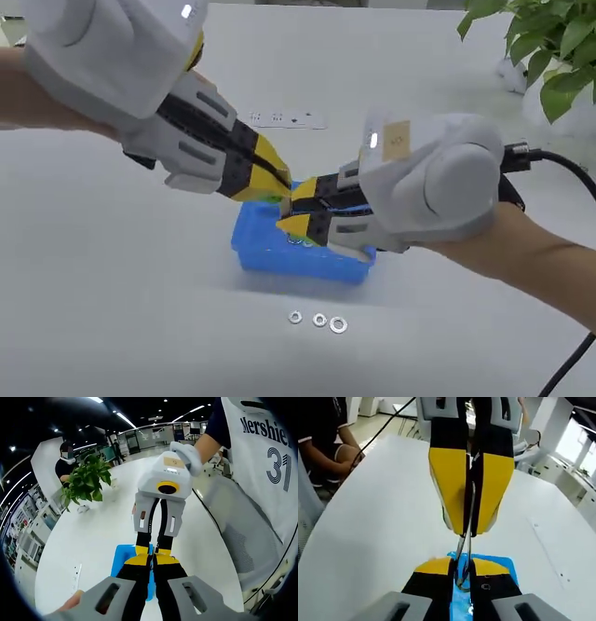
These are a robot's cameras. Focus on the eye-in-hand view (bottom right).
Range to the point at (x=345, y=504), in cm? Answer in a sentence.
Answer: The point at (x=345, y=504) appears at a camera distance of 28.0 cm.
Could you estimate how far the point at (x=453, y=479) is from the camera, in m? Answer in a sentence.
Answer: In camera coordinates, the point at (x=453, y=479) has a depth of 0.078 m.
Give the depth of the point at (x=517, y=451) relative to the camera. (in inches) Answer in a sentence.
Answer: The point at (x=517, y=451) has a depth from the camera of 77.6 in.
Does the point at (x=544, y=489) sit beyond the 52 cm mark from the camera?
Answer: Yes
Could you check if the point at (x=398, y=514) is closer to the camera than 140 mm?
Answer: No
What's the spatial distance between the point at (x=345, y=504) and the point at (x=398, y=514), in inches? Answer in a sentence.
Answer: In the real scene, the point at (x=345, y=504) and the point at (x=398, y=514) are separated by 4.9 in, point to point.
